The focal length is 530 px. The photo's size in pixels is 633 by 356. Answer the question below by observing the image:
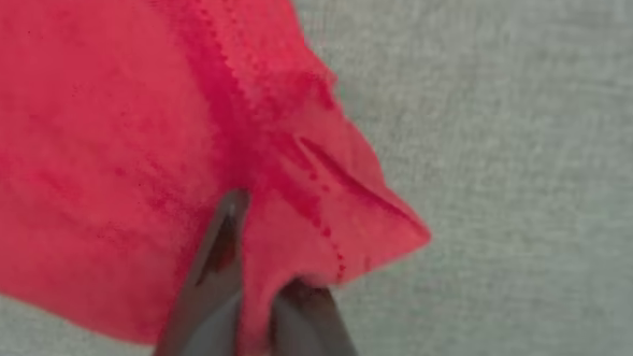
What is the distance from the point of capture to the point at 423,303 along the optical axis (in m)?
0.140

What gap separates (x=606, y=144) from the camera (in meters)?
0.130

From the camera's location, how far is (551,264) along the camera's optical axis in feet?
0.454

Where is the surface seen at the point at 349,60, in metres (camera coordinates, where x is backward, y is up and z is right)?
(-0.119, 0.026, 0.007)

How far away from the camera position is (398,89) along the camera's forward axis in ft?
0.401

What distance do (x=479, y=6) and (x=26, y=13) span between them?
102 millimetres

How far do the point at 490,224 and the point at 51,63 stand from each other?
110mm

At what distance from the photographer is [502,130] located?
0.420 feet

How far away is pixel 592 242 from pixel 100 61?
0.404 ft

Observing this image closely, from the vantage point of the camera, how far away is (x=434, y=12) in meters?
0.118

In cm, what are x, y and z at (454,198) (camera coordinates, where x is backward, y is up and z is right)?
(-13.2, -0.5, 3.2)

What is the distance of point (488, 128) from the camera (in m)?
0.127

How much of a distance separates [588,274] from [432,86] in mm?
62

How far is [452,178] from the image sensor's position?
0.130 meters

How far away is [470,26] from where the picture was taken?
120 mm

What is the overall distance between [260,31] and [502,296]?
88 mm

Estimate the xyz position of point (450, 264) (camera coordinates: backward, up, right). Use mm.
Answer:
(-137, -21, 32)

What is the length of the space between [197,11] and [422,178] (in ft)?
0.212
